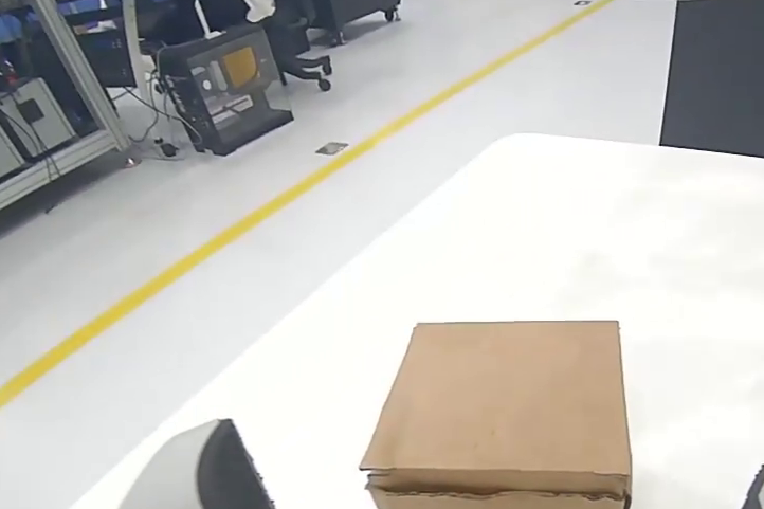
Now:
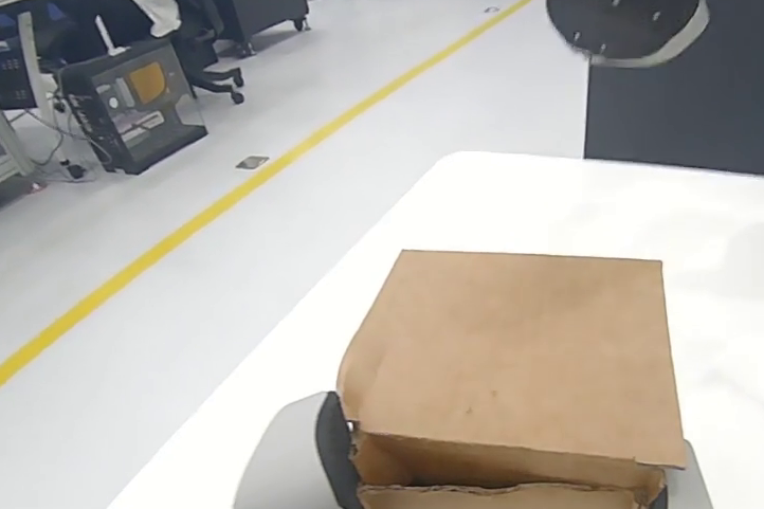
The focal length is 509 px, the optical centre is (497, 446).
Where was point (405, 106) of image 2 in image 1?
[486, 97]
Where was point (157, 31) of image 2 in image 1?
[252, 16]
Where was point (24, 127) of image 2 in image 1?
[125, 105]
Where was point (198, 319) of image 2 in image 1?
[266, 297]
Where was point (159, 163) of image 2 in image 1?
[245, 145]
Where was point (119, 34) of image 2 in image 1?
[215, 18]
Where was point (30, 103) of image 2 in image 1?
[130, 81]
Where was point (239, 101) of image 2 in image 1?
[326, 88]
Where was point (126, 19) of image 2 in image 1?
[223, 4]
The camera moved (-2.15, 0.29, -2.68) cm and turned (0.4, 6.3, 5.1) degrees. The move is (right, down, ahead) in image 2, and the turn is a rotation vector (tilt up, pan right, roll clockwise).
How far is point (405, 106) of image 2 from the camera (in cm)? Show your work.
Match in image 1: (486, 97)
Lens distortion: too large to triangulate
Depth by eye ≈ 259.1 cm
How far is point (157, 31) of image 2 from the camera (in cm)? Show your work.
Match in image 1: (252, 16)
Lens distortion: too large to triangulate
Depth by eye ≈ 234.5 cm
